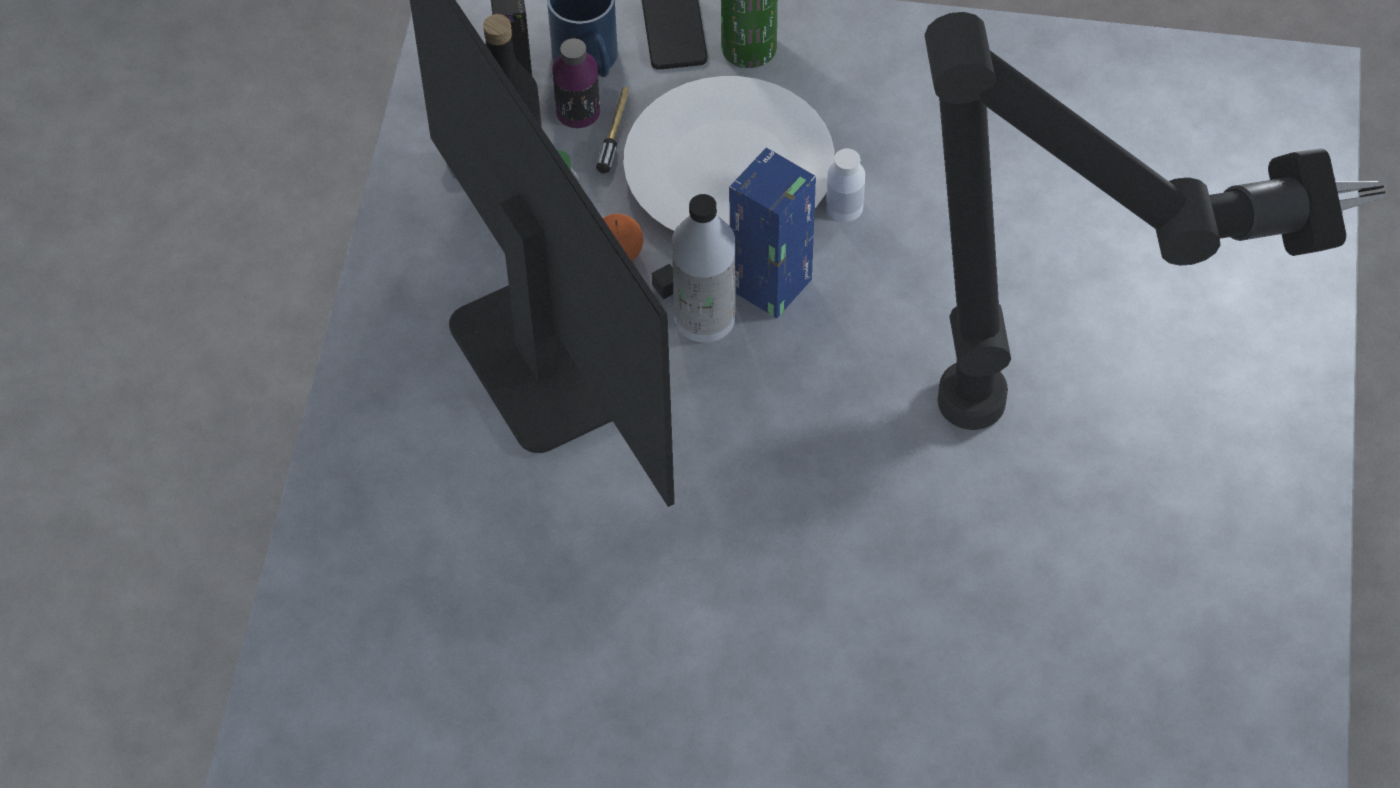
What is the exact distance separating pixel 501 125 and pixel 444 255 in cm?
38.2

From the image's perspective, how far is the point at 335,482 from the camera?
300.7cm

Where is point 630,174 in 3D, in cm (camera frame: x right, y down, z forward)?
(-8.2, -25.9, 320.9)

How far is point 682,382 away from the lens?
307.3cm

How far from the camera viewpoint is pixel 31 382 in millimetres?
4045

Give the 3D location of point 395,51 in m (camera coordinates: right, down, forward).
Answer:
(-0.491, -0.552, 4.386)

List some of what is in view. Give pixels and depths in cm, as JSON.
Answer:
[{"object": "box", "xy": [772, 231], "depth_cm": 298.7}, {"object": "bottle", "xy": [576, 85], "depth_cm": 320.8}]

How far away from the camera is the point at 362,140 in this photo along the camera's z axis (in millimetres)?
4287

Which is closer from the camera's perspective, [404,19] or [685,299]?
[685,299]

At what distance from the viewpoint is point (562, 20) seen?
10.624 feet

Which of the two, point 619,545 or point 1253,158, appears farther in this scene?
point 1253,158

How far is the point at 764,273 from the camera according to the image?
3.064 metres

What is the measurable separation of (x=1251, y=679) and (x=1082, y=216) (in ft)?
2.041

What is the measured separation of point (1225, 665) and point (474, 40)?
1021 mm

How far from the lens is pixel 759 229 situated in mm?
3002

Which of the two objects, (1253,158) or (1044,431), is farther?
(1253,158)

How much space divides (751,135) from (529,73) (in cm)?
32.2

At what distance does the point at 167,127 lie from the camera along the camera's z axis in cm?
430.6
